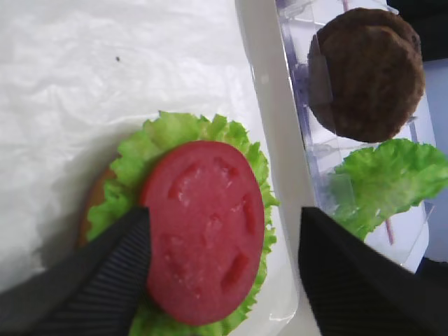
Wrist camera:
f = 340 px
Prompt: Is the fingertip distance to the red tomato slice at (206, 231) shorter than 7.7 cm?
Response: yes

